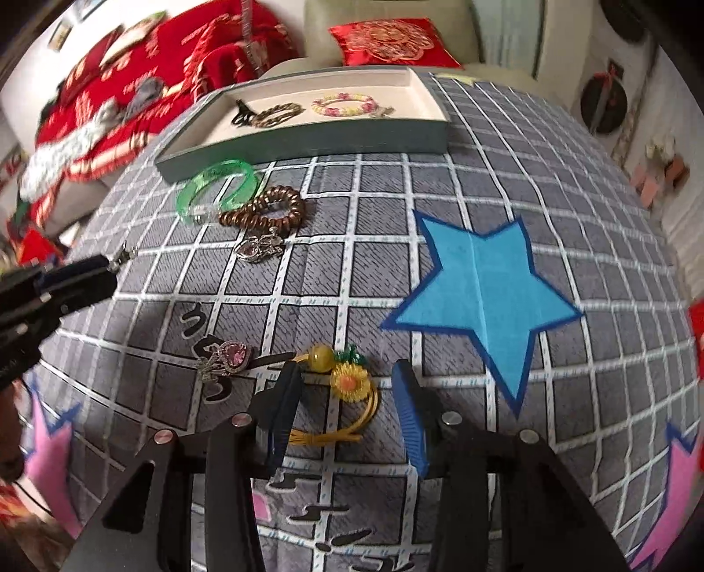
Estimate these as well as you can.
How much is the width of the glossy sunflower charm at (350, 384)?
19 millimeters.
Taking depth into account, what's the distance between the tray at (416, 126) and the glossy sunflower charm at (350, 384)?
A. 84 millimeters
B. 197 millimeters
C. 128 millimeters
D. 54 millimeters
B
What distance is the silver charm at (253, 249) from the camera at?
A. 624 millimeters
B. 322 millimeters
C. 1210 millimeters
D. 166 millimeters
D
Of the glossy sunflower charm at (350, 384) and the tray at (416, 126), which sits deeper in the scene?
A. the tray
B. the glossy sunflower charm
A
